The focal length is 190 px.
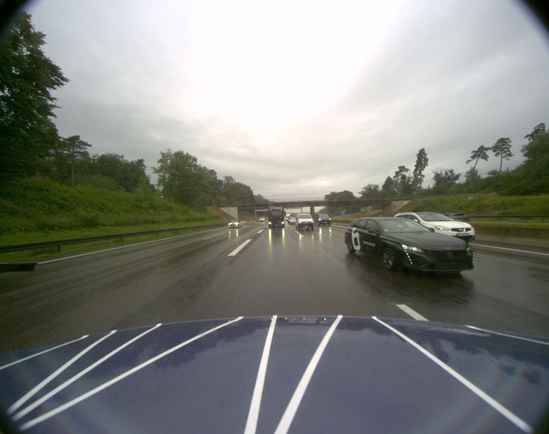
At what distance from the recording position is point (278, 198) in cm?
6057

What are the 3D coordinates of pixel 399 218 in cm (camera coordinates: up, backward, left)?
(3, -1162, -744)

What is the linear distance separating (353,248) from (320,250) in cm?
200

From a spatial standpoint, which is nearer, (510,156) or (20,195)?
(20,195)

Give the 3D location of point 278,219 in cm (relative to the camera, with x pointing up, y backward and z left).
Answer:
(-5, -3054, -50)

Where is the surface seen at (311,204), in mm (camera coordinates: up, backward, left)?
(4580, -61630, -11393)

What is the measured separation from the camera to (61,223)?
13.2 meters

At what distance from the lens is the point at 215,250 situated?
10.3 metres

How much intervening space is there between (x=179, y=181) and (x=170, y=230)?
2548 cm

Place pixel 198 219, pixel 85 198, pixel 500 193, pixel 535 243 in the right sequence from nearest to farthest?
pixel 535 243, pixel 85 198, pixel 198 219, pixel 500 193

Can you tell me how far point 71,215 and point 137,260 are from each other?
1304 centimetres

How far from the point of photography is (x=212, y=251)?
9987 millimetres

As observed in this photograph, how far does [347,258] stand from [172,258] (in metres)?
7.34

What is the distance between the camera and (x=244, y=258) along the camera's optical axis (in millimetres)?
7923

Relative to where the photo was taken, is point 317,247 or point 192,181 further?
point 192,181

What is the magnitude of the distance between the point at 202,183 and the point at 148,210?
59.3ft

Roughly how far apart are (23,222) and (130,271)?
38.0 feet

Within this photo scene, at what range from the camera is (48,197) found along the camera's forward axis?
52.9ft

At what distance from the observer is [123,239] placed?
1515 centimetres

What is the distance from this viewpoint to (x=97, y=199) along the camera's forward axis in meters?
19.8

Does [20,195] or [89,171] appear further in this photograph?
[89,171]

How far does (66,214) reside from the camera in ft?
51.1

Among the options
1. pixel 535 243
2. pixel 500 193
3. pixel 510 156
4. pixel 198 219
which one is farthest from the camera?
pixel 510 156
